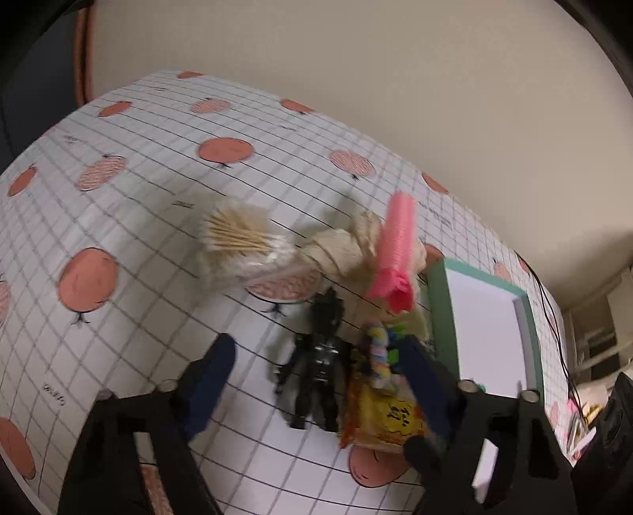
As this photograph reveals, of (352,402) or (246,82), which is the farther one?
(246,82)

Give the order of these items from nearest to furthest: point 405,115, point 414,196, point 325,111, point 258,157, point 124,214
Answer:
point 124,214 → point 258,157 → point 414,196 → point 405,115 → point 325,111

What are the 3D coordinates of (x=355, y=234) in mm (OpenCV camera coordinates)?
(33, -31, 195)

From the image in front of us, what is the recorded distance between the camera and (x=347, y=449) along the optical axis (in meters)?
0.147

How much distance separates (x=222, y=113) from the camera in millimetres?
301

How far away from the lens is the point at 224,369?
9.2cm

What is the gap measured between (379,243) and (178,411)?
0.567 ft

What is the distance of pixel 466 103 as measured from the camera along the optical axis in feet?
0.989

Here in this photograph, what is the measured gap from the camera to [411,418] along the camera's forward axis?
14.0cm

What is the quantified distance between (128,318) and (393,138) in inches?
19.54

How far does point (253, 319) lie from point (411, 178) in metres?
0.339

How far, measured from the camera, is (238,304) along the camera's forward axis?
0.584 feet

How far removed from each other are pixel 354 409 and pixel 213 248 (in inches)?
5.72

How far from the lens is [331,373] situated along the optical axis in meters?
0.150

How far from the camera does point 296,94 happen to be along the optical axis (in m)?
0.396

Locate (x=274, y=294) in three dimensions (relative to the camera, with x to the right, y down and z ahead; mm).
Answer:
(-32, 17, 192)

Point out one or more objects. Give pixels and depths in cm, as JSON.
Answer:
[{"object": "counter", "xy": [131, 221], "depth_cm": 17.6}, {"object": "pink clip", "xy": [395, 246], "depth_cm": 17.5}]

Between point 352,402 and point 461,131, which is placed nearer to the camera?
point 352,402
